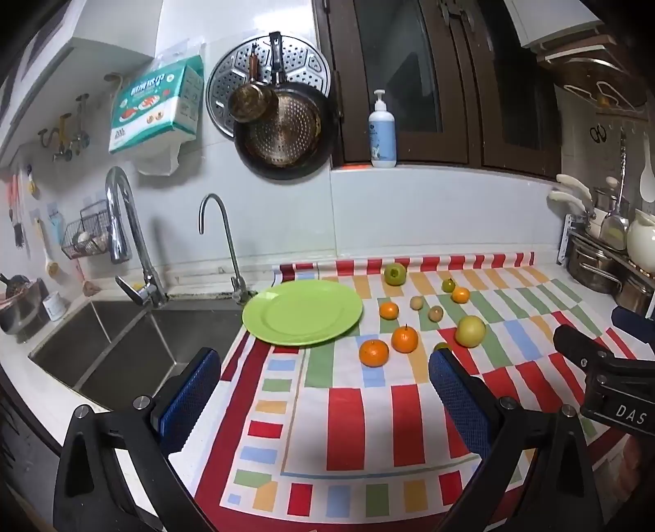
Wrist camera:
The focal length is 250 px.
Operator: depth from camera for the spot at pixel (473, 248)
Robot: ~0.567 metres
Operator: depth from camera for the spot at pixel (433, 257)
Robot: ~0.563 metres
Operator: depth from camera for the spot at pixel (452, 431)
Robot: ~0.218 metres
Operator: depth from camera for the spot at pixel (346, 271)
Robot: ~0.596 metres
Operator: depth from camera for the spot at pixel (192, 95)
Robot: ~0.390 metres
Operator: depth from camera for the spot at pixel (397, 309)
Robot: ~0.423 metres
